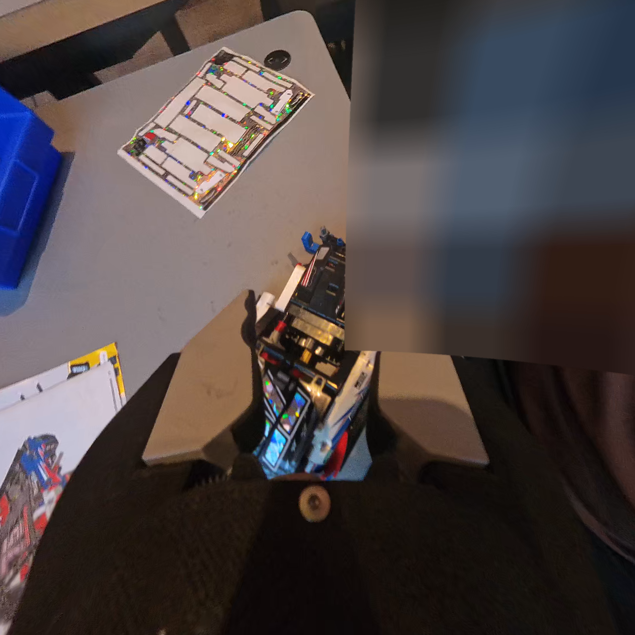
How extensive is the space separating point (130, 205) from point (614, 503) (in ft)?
1.789

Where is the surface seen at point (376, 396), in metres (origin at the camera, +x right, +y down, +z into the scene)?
(0.017, 0.022, 0.076)

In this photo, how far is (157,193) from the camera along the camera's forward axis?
0.312m

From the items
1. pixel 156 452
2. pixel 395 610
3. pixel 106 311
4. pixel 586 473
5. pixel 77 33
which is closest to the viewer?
pixel 395 610

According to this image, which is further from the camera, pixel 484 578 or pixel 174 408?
pixel 174 408

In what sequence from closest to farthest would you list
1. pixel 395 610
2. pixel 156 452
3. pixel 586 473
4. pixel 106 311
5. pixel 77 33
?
pixel 395 610 < pixel 156 452 < pixel 586 473 < pixel 106 311 < pixel 77 33

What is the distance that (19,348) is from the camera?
28.6 centimetres

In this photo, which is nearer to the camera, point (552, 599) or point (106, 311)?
point (552, 599)

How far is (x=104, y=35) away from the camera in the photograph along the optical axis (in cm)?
34.4

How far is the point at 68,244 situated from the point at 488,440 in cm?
42.9

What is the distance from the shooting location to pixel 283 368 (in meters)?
0.176

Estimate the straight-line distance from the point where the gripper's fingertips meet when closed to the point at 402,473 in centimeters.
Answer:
10.3

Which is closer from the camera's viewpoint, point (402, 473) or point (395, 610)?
point (395, 610)

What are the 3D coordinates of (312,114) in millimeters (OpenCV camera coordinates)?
(-6, -237, 311)

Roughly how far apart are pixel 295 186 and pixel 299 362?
0.208 meters

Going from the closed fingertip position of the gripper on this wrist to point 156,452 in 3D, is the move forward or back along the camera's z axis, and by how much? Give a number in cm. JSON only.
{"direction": "back", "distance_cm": 9.1}

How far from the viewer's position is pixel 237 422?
0.224ft

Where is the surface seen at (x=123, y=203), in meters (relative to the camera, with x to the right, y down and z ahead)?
(-0.229, -0.134, 0.315)

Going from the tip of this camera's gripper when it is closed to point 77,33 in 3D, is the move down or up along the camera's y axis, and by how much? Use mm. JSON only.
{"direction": "up", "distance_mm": 341}

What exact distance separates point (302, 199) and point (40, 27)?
1.207 feet

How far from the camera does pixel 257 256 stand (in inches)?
10.92

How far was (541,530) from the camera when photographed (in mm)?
50

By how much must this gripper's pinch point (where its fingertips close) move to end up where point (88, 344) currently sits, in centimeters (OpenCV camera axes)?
(-23.8, 4.3, 12.5)

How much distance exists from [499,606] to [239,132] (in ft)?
1.301

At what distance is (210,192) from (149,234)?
0.083 meters

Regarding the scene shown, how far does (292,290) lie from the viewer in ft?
0.681

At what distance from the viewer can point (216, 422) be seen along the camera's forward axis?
68 mm
